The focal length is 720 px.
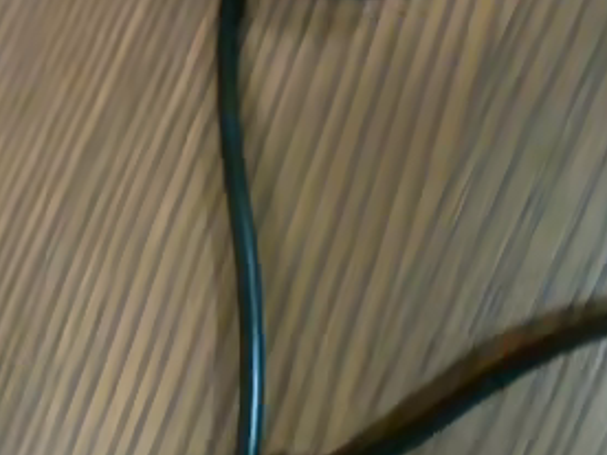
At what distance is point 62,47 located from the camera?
11.8cm

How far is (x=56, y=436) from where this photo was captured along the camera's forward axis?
10.7 cm

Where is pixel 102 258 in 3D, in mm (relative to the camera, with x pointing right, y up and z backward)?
(-31, -5, -111)

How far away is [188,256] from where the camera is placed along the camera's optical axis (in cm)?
10.9

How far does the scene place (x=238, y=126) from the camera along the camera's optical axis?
11.0 cm

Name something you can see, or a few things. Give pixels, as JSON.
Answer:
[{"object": "cable", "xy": [240, 238]}]

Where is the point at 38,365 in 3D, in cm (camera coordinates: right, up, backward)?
(-4.0, -2.1, -10.9)

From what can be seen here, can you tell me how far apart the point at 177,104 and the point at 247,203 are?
21 mm

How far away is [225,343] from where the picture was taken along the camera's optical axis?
106 mm

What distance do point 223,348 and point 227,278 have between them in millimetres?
10

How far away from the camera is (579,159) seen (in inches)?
4.14

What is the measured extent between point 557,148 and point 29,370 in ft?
0.28

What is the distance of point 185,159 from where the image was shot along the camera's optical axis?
0.368ft

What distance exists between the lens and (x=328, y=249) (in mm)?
107

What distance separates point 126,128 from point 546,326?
0.07 m
